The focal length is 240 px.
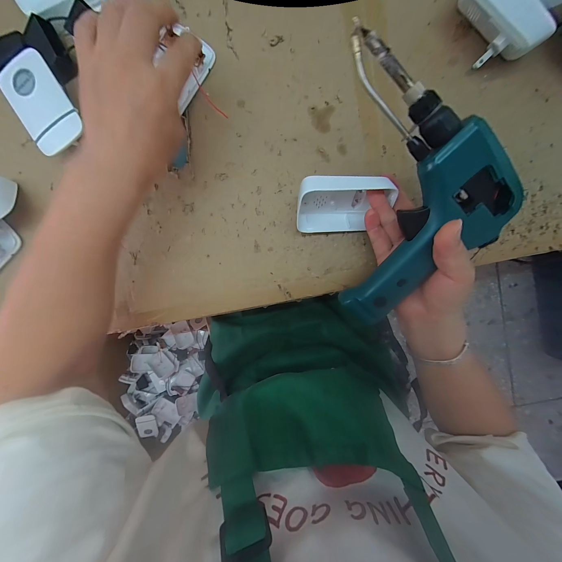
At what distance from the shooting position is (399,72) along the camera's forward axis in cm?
16.8

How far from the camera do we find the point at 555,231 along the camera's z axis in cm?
27.9

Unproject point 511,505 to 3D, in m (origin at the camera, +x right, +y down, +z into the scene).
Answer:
(0.188, 0.183, 0.195)

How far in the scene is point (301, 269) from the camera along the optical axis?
0.927 ft

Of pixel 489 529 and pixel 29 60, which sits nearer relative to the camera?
pixel 489 529

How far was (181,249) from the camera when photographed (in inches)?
11.14

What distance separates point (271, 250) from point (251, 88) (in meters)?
0.183

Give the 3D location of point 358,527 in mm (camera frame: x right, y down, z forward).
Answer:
(55, 174, 169)

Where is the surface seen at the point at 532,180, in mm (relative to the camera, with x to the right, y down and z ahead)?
(300, -119, 284)

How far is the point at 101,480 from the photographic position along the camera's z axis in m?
0.156

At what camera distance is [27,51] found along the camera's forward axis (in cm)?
24.1

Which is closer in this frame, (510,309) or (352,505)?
(352,505)

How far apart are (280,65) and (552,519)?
0.479 metres

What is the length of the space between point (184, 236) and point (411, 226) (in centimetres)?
24.1

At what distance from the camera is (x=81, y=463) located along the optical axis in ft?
0.509

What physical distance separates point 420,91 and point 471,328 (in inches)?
48.36

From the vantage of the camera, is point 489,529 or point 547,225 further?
point 547,225

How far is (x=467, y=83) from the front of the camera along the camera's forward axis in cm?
27.3

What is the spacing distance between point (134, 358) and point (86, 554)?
78.0 cm

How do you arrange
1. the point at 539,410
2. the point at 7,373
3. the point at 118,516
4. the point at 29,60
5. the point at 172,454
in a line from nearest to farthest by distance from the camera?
1. the point at 118,516
2. the point at 7,373
3. the point at 172,454
4. the point at 29,60
5. the point at 539,410

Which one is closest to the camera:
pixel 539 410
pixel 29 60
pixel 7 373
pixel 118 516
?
pixel 118 516

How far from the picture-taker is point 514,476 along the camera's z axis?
21.2cm

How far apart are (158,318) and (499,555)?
1.149 feet
